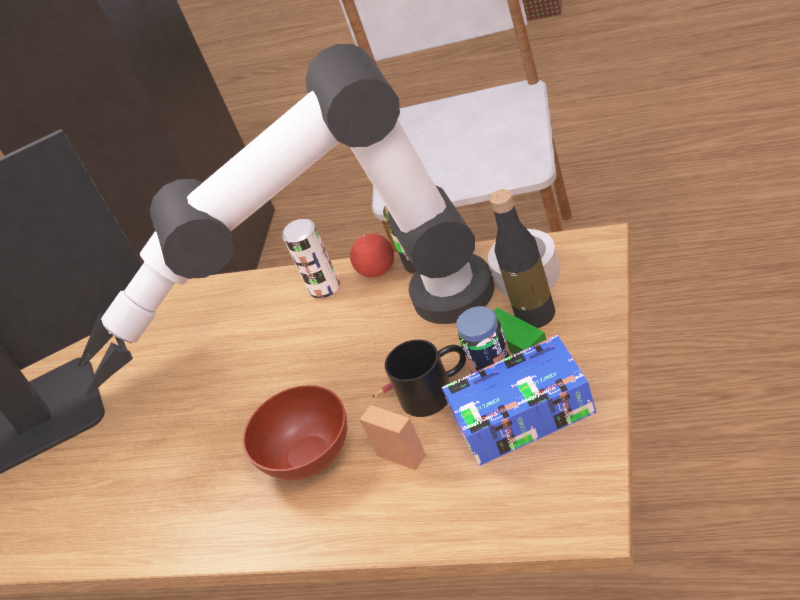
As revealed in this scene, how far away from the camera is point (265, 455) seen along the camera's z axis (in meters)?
1.66

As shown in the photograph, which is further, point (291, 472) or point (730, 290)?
point (730, 290)

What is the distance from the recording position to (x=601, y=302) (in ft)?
5.63

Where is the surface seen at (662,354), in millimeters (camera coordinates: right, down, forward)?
(629, 131, 2819)

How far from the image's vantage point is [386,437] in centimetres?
157.0

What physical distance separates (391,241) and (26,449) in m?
1.20

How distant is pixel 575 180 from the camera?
336.7 cm

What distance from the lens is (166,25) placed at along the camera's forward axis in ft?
10.17

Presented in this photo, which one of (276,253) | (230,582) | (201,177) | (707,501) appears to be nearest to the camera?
(230,582)

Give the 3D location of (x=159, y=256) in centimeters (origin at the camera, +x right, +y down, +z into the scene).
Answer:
(-33.0, -6.0, 161.7)

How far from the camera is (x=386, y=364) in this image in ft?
5.39

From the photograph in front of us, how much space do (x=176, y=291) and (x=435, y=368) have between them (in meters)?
0.60

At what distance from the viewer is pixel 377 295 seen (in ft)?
6.13

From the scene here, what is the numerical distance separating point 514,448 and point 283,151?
499 mm

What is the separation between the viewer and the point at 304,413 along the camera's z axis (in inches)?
66.85

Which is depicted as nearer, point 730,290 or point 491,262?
point 491,262

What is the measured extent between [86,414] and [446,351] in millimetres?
605
